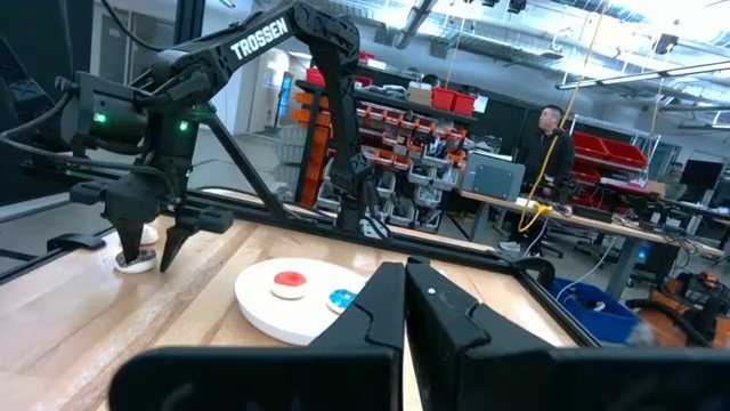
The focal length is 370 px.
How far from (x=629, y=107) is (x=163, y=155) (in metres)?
5.910

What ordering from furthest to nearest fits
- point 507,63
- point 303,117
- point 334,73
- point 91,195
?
point 507,63, point 303,117, point 334,73, point 91,195

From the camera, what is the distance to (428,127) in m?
2.181

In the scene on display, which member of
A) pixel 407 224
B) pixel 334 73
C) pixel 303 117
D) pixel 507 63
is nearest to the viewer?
pixel 334 73

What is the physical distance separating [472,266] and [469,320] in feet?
2.414

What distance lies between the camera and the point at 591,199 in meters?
3.463

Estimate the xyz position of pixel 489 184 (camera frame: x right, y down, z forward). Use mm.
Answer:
(732, -136, 2209)

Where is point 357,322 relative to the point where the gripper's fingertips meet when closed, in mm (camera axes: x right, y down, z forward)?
(-12, 2, -43)

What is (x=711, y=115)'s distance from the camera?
463.0 cm

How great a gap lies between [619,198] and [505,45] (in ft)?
7.689

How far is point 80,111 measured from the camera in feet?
1.178

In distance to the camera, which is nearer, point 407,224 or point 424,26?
point 407,224

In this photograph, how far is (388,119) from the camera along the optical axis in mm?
2219

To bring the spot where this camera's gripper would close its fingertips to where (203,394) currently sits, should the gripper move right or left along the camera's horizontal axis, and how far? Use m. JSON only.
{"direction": "left", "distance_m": 0.027}

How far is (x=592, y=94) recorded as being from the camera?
4.876 m

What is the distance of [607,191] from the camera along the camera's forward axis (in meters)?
3.451

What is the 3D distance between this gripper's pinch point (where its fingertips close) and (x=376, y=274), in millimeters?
21

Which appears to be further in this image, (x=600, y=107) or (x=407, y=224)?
(x=600, y=107)

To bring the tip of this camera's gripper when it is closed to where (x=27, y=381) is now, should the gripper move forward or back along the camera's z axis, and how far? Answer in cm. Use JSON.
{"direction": "forward", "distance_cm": 18.0}

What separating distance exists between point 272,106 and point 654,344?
463.5 centimetres

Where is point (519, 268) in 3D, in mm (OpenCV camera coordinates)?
(320, 130, 776)

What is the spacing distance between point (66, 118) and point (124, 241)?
0.152m

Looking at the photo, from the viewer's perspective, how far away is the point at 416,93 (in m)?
2.250

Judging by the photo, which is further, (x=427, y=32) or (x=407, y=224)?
(x=427, y=32)

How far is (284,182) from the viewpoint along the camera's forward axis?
2.738 m

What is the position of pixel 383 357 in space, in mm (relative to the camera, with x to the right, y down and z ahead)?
(2, 14, 35)

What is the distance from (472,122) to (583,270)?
2025mm
